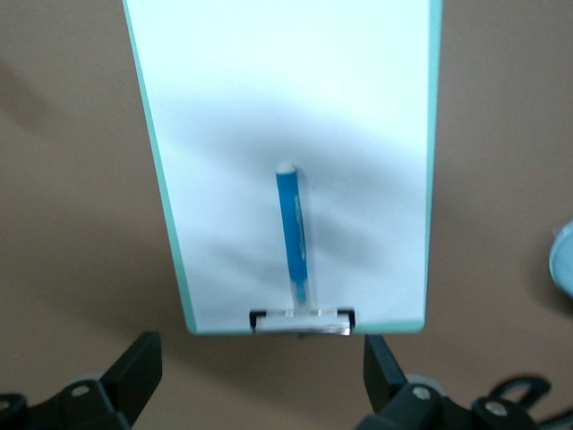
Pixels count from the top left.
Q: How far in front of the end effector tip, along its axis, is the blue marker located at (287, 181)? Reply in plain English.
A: In the gripper's forward direction, the gap from the tips to the blue marker measures 11.6cm.
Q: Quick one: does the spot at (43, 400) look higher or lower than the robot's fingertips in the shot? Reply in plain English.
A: The spot at (43, 400) is lower in the shot.
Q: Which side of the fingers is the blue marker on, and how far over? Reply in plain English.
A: To be in line with the blue marker, the fingertips should slide 1.1cm right.
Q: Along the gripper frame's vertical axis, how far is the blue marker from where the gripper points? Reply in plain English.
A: For the arm to point straight at the blue marker, its up/down shift in the gripper's own frame is 7.4cm up.
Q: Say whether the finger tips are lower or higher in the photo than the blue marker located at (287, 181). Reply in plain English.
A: In the photo, the finger tips appear lower than the blue marker located at (287, 181).
